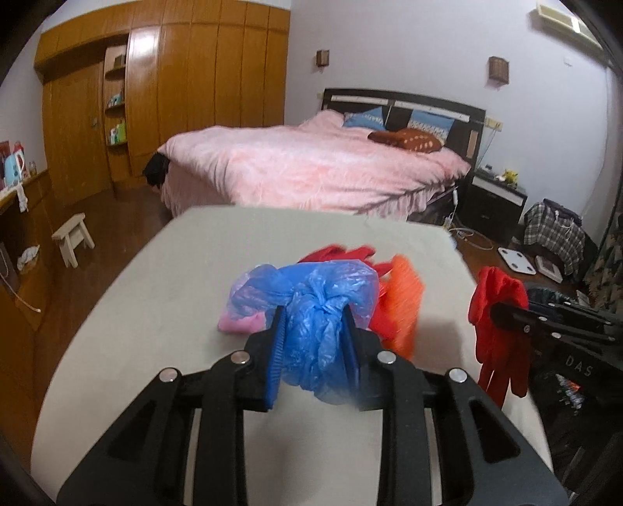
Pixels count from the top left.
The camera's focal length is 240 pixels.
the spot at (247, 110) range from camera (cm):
286.8
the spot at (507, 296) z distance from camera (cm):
13.9
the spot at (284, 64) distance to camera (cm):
278.2
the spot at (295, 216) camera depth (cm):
46.7
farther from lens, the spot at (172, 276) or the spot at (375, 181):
spot at (375, 181)
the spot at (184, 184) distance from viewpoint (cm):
104.3
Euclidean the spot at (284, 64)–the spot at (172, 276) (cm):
385.8
